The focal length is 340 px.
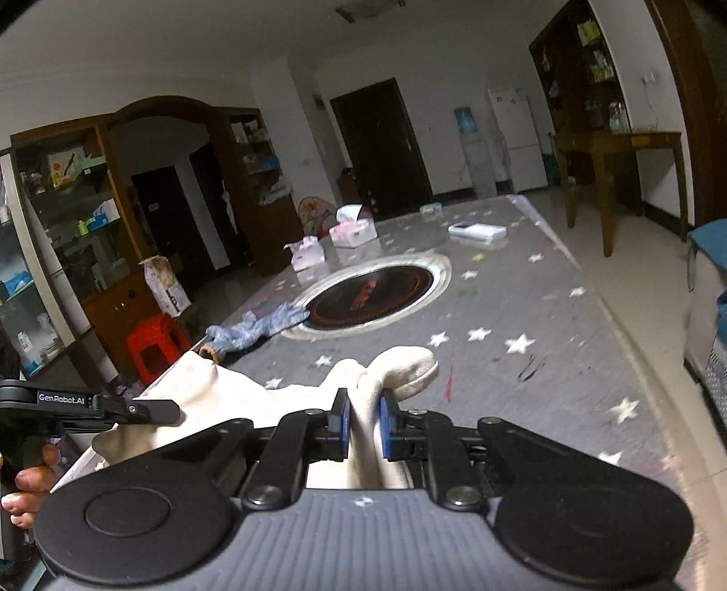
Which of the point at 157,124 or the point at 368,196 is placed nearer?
the point at 157,124

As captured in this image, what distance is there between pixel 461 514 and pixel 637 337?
60.80 inches

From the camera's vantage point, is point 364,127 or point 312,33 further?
point 364,127

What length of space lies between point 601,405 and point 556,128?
4.908 m

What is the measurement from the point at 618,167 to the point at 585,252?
4.381 ft

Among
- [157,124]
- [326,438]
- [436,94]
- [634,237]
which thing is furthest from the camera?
[436,94]

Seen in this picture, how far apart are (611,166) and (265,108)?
4.186 m

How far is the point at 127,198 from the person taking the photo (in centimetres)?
205.3

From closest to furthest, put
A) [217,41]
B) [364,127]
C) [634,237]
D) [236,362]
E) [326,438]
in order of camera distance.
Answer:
[326,438], [236,362], [634,237], [217,41], [364,127]

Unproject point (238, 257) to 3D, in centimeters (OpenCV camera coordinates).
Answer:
(-183.4, -84.9, 470.4)

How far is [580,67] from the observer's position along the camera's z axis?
2.248 metres

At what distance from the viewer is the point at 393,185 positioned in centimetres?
474.8

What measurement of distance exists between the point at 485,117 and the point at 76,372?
5.188m

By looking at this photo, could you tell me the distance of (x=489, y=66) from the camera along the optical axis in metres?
3.494

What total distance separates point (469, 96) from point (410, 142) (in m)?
1.135

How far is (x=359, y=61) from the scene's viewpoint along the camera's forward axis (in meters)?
3.880

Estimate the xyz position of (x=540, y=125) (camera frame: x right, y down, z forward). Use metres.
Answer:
(2.457, -2.626, 3.689)

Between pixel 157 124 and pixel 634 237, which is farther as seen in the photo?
pixel 157 124

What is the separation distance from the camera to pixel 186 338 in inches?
82.86

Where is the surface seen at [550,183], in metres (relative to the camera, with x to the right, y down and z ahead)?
(2.549, -1.776, 3.834)

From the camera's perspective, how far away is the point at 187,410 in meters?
0.238

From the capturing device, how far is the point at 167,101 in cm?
233.8

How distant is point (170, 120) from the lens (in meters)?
3.084
